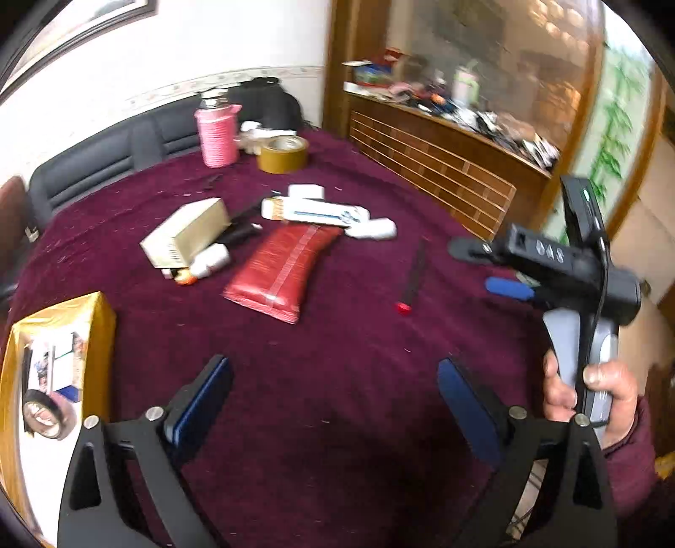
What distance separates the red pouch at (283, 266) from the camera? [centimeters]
About 28.1 centimeters
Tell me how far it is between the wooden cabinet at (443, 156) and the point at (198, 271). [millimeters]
About 960 millimeters
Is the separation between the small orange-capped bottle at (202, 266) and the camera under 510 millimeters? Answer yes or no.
Yes
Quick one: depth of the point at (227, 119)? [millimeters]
About 429 millimeters
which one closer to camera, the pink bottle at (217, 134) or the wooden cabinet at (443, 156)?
The pink bottle
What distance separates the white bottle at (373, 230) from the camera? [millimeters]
About 347 millimeters
